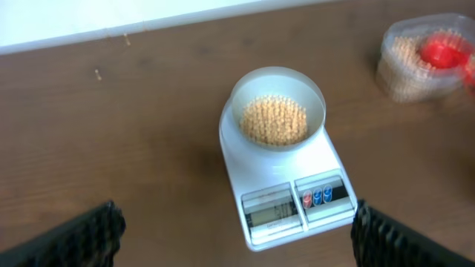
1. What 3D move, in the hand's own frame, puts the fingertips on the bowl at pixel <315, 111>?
right 0.100 m, down 0.040 m, forward 0.227 m
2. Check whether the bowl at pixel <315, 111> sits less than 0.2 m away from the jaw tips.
no
